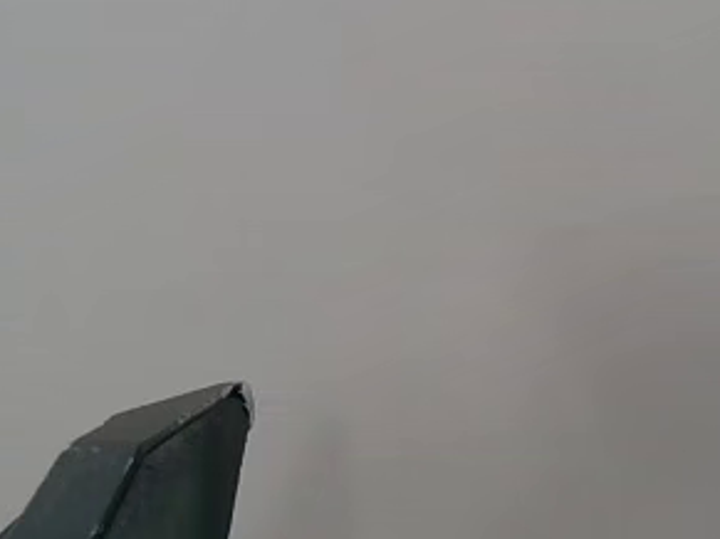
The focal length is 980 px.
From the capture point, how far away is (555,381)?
0.14 m

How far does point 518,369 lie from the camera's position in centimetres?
13.8

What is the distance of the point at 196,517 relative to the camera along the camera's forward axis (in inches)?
3.42

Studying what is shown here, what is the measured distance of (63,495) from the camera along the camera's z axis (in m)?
0.07

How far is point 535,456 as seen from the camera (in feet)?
0.43

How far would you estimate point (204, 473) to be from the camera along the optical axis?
0.297 ft
